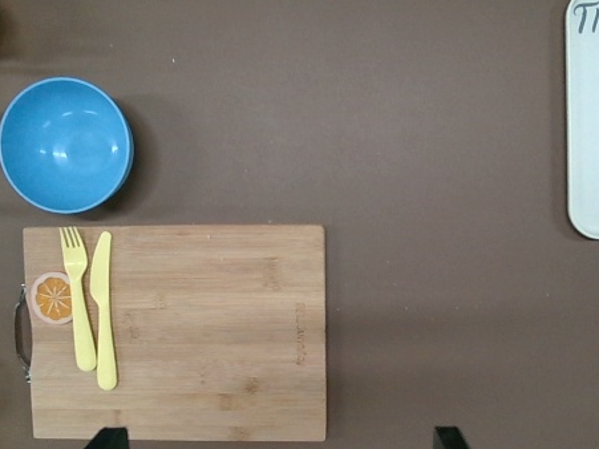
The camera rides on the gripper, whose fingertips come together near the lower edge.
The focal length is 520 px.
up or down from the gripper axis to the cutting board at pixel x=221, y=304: Down.
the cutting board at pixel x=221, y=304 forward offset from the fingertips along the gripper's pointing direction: 15.4in.
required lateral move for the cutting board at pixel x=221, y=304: Left.
